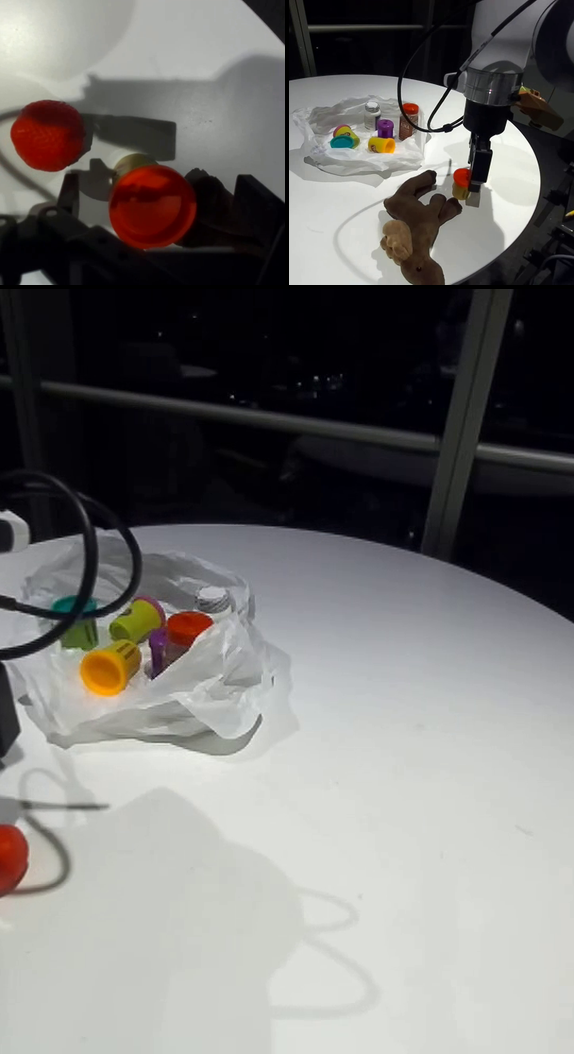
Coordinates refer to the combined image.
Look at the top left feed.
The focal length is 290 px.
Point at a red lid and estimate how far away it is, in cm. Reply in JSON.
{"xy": [152, 208], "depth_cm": 16.9}
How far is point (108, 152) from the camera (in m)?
0.214
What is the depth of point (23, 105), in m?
0.202
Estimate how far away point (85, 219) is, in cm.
22.7
